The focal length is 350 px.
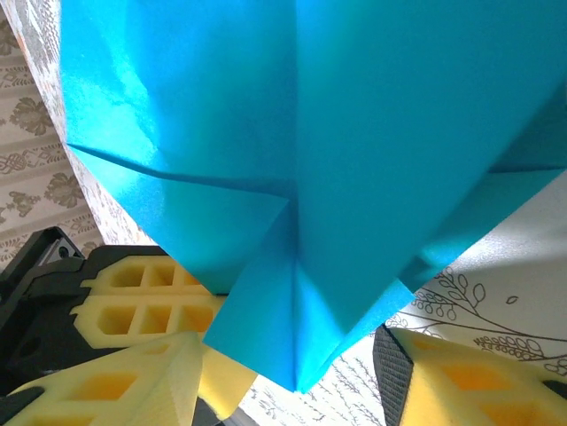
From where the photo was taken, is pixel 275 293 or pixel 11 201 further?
pixel 11 201

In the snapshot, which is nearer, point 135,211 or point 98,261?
point 135,211

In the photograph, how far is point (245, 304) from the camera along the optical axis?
0.286 feet

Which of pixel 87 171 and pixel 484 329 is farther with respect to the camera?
pixel 87 171

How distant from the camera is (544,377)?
0.063 metres

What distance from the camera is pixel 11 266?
131 mm

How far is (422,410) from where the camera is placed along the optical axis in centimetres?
6.6

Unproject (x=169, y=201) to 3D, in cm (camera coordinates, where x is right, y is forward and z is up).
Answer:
(-3.0, 8.9, 0.3)

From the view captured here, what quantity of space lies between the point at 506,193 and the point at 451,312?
0.039m

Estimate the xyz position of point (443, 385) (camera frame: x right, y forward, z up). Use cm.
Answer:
(2.8, 6.2, -3.1)

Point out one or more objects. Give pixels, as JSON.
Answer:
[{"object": "paper", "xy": [310, 133]}]

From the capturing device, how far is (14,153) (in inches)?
23.91

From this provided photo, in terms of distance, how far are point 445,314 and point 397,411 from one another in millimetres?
27

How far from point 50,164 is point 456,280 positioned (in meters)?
0.742

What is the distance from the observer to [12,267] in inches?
5.13

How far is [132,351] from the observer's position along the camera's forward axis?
0.076 metres

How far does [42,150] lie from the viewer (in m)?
0.631

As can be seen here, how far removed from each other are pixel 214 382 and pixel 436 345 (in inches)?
2.49
